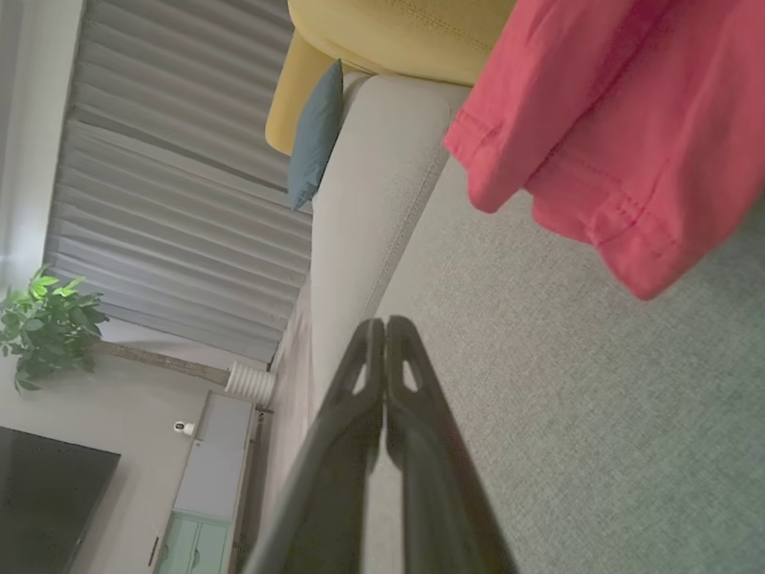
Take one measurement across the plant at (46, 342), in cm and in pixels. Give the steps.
Actual span ≈ 74.3 cm
Edges: (33, 390), (62, 286)
Span in pixels = √((62 − 33)² + (390 − 286)²) = 108 px
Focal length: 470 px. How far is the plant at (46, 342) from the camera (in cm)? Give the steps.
Distance = focal length × actual span ÷ span in pixels = 470 × 74.3 ÷ 108 = 323.3 cm
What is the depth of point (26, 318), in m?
3.15
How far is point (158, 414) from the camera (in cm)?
337.5
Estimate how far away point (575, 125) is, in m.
0.15
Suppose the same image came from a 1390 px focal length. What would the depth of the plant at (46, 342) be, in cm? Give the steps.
Distance = focal length × actual span ÷ span in pixels = 1390 × 74.3 ÷ 108 = 956.3 cm
